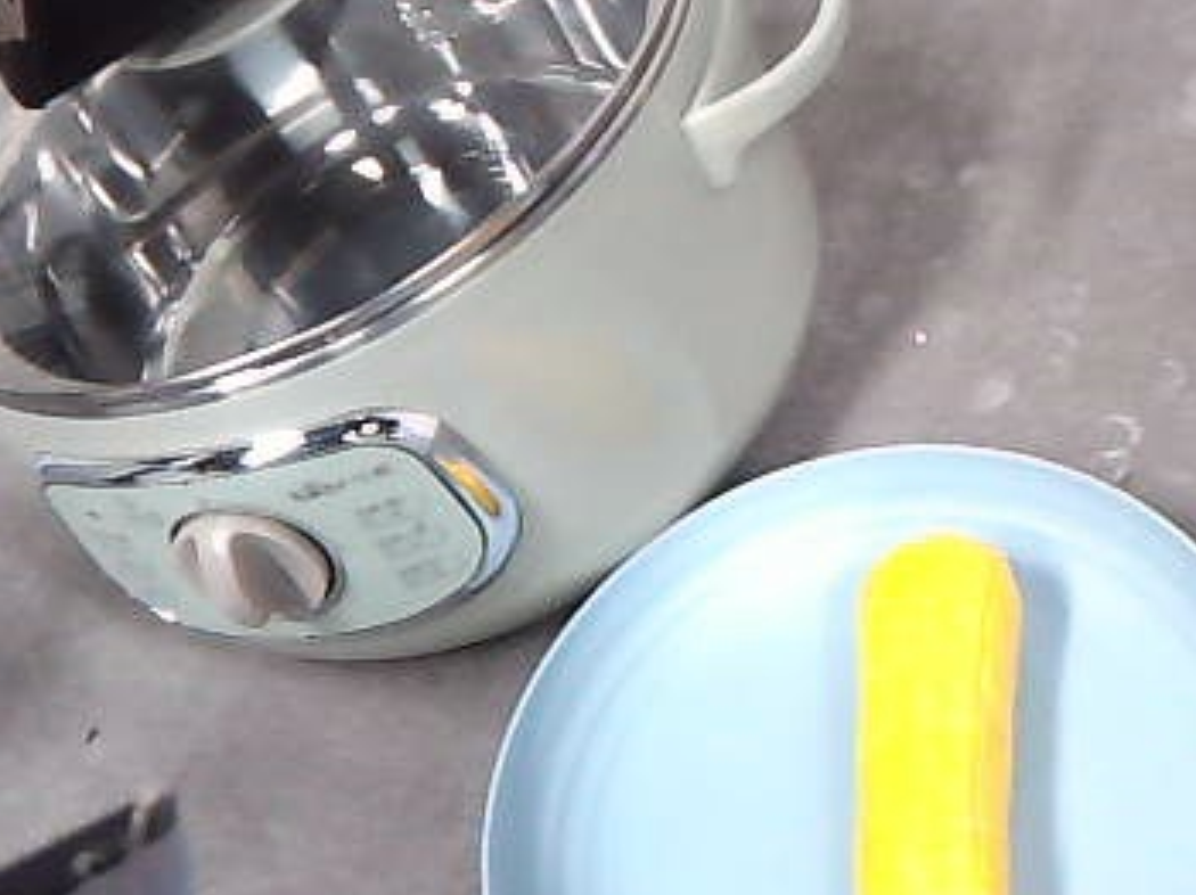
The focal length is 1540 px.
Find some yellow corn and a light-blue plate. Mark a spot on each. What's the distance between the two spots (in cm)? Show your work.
Yellow corn: pixel (938, 602), depth ~ 37.4 cm
Light-blue plate: pixel (664, 883), depth ~ 39.4 cm
Gap across the image ~ 9.9 cm
Depth gap = 39.4 - 37.4 = 2.0 cm
Total distance = sqrt(gap across the image**2 + depth gap**2) = sqrt(9.9**2 + 2.0**2) = 10.1 cm
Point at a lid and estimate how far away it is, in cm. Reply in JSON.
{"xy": [165, 237], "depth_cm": 48.1}
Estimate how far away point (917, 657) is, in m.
0.367
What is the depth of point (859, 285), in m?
0.503
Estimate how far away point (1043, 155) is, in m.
0.512
